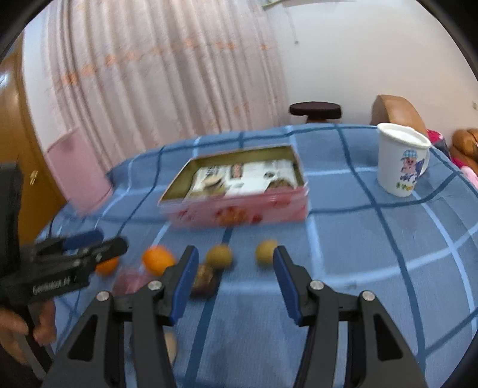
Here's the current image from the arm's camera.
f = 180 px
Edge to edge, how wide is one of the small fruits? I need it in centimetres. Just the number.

2.9

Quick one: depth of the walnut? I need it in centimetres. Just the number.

16.3

